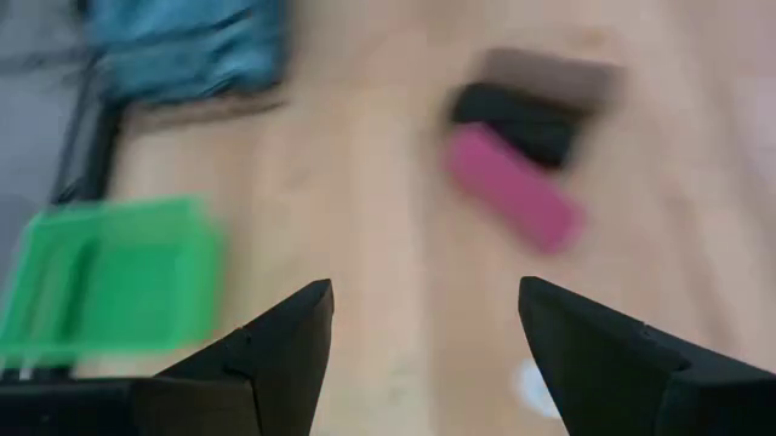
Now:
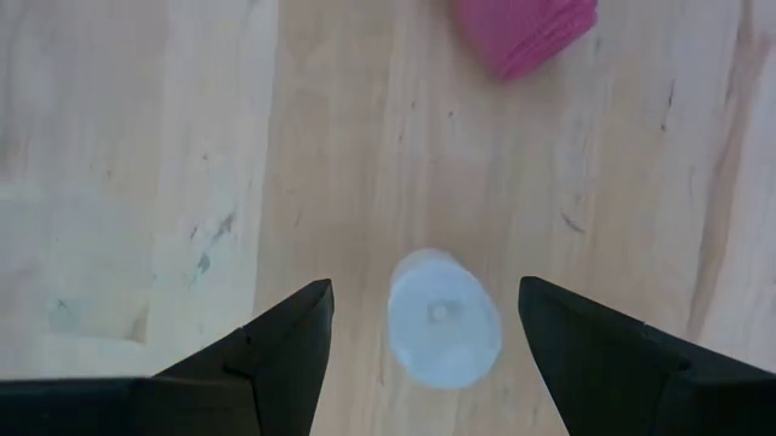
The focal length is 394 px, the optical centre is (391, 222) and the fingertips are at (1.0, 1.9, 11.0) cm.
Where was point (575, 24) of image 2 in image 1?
[577, 216]
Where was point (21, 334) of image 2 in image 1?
out of view
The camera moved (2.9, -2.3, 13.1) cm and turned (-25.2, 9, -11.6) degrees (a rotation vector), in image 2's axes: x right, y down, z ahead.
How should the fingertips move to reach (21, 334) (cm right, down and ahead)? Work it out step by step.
In image 1: out of view, so can't triangulate
Estimated depth ≈ 17.1 cm
Right of the camera ≈ -16.3 cm
Down from the camera ≈ 4.9 cm
Offset = (right, down, depth) - fingertips = (-16.3, 4.9, 17.1) - (1.0, 1.9, 11.0) = (-17.3, 3.0, 6.1) cm
Is that point where the fingertips would close? no
